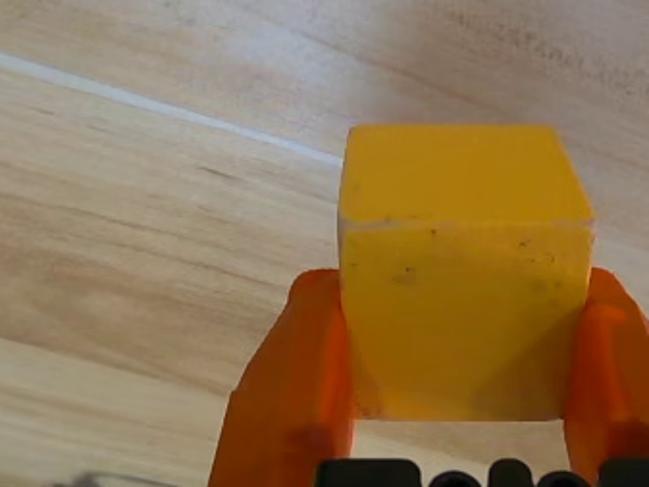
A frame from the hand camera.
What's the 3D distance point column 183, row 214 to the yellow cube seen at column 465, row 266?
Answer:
About 11.6 centimeters.
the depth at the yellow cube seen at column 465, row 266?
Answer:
It's roughly 12.2 centimeters from the lens.
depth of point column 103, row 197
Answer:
Roughly 22.0 centimeters from the viewpoint.
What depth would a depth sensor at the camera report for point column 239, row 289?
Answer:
It's 22.9 centimeters away.
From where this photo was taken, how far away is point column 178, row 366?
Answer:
Around 24.6 centimeters.
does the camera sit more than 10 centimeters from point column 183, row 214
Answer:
Yes.
